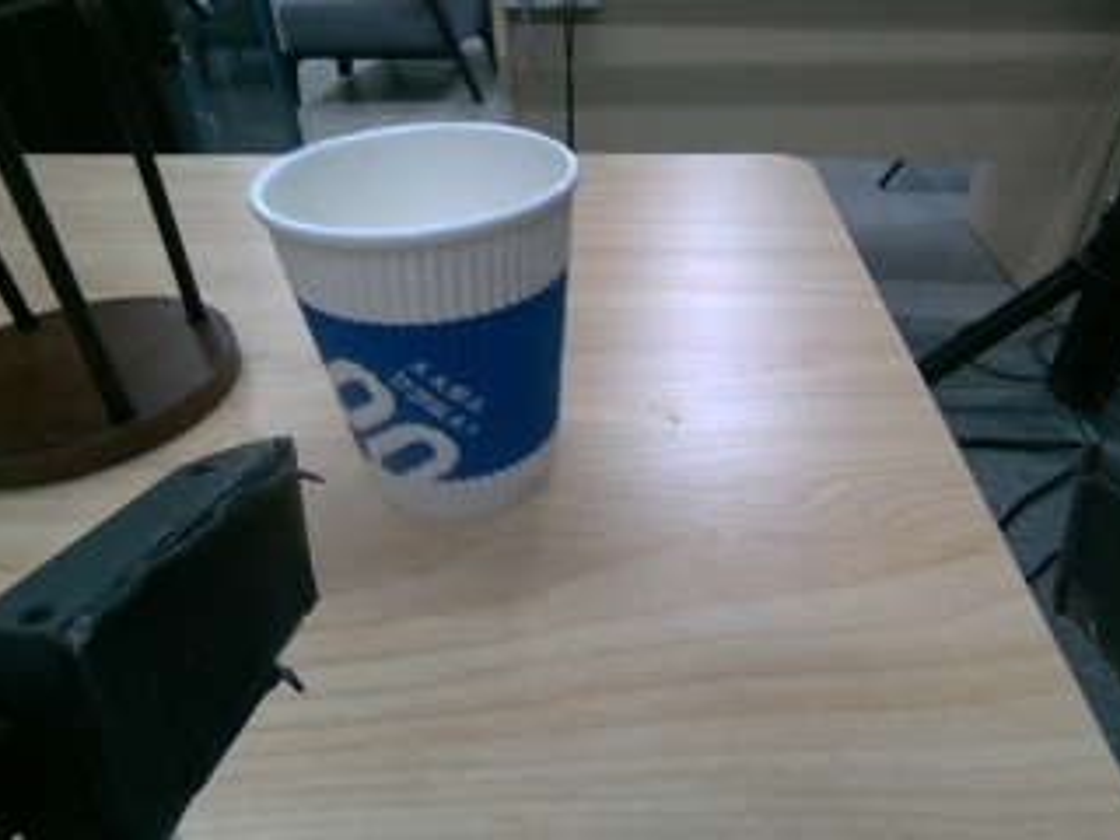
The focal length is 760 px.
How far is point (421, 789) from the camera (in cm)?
15.5
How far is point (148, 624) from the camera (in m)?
0.061
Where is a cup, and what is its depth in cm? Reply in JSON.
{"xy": [421, 316], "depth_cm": 17.1}
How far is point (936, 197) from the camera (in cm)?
221.0
